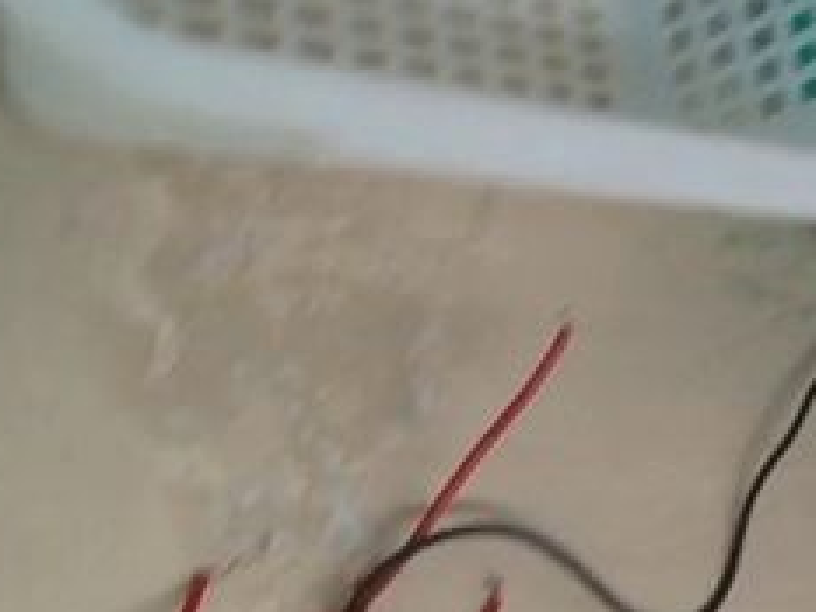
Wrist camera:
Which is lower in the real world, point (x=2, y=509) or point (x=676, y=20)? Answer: point (x=2, y=509)
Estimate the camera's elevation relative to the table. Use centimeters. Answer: about 30.6 centimeters
